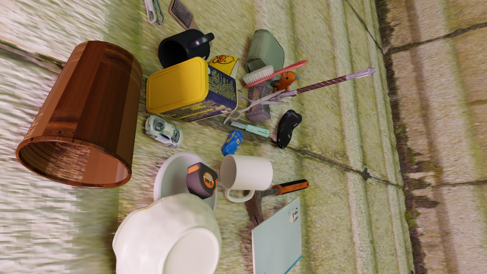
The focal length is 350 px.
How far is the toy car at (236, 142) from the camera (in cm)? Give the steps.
Edge pixels: (240, 130), (223, 155)
Physical size parallel to the image plane ≈ 7.0 cm
Size in pixels = sqrt((240 - 223)^2 + (155 - 130)^2) = 30 px
Distance from the camera = focal length * physical size / size in pixels = 350 * 7.0 / 30 = 81.7 cm
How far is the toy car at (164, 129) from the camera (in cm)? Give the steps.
Edge pixels: (145, 121), (182, 142)
Physical size parallel to the image plane ≈ 7.7 cm
Size in pixels = sqrt((182 - 145)^2 + (142 - 121)^2) = 43 px
Distance from the camera = focal length * physical size / size in pixels = 350 * 7.7 / 43 = 62.7 cm
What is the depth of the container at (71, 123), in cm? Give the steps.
Edge pixels: (83, 42), (83, 187)
Physical size parallel to the image plane ≈ 19.6 cm
Size in pixels = 187 - 42 = 145 px
Distance from the camera = focal length * physical size / size in pixels = 350 * 19.6 / 145 = 47.3 cm
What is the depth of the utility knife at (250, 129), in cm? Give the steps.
Edge pixels: (231, 122), (269, 134)
Physical size parallel to the image plane ≈ 10.0 cm
Size in pixels = sqrt((269 - 231)^2 + (134 - 122)^2) = 40 px
Distance from the camera = focal length * physical size / size in pixels = 350 * 10.0 / 40 = 87.5 cm
